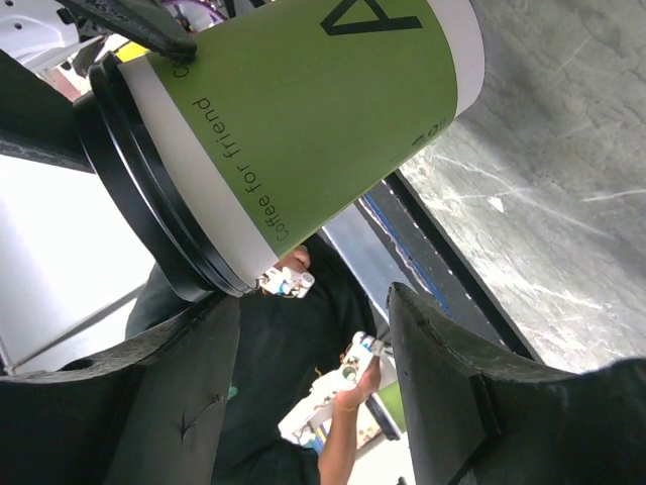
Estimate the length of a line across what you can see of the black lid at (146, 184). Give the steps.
Actual size ≈ 6.4 cm
Edges: (92, 92), (210, 290)
Apparent size = √((210 - 92)² + (290 - 92)²) = 230 px
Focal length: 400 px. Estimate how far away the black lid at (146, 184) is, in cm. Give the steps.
Depth = focal length × actual size / apparent size = 400 × 6.4 / 230 = 11.1 cm
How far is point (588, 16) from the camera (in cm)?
9.3
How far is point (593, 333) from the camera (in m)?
0.17
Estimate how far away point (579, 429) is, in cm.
3.9
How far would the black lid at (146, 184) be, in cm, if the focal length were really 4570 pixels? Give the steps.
Depth = focal length × actual size / apparent size = 4570 × 6.4 / 230 = 127.2 cm
